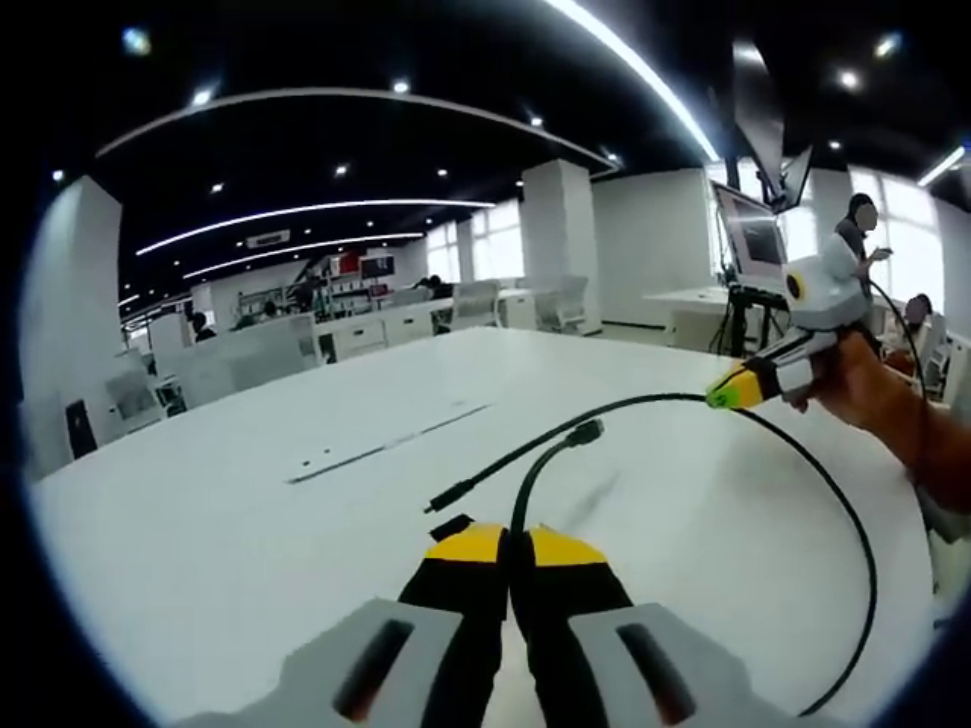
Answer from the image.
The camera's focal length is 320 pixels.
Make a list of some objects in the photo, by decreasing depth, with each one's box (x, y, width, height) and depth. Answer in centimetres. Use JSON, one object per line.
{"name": "computer monitor", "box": [360, 256, 34, 23], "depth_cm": 501.8}
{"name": "gray office chair", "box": [531, 276, 58, 58], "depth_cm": 348.7}
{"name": "white cabinet", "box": [501, 293, 36, 38], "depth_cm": 314.3}
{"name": "gray office chair", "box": [440, 281, 59, 50], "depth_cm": 265.3}
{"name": "white cabinet", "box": [384, 306, 50, 41], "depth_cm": 237.8}
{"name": "white cabinet", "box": [334, 320, 53, 41], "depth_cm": 214.4}
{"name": "computer monitor", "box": [713, 184, 74, 109], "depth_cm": 55.3}

